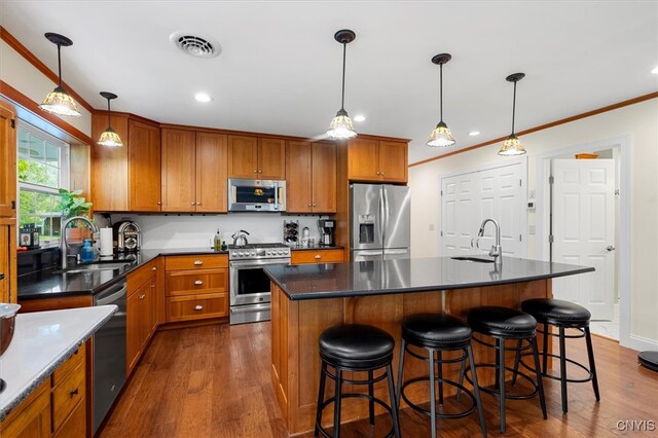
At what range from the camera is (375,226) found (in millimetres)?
4156

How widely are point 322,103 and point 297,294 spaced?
2.16 m

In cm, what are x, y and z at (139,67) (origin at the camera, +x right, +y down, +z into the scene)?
(-142, -113, 232)

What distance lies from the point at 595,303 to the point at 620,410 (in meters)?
2.27

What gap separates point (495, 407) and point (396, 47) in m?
2.47

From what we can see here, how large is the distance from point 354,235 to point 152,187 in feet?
8.19

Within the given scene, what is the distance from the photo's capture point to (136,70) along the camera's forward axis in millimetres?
2363

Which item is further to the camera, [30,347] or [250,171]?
[250,171]

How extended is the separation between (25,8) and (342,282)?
2.27 meters

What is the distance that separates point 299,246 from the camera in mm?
4230

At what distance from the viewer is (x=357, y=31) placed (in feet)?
6.18

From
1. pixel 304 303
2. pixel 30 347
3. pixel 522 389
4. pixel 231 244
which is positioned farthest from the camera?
pixel 231 244

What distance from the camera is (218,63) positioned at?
227 cm

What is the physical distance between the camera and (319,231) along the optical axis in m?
4.71

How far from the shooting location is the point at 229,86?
2662mm

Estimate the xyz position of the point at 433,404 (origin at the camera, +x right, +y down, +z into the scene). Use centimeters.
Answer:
(54, 96, 160)

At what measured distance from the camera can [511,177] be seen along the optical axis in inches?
164

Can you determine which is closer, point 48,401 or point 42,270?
point 48,401

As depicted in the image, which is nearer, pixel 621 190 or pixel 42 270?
pixel 42 270

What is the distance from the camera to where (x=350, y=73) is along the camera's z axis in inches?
95.5

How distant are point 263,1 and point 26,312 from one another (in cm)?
202

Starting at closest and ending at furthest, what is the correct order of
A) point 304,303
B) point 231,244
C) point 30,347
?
point 30,347, point 304,303, point 231,244

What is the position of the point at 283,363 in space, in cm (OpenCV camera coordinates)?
(-29, 92, 197)
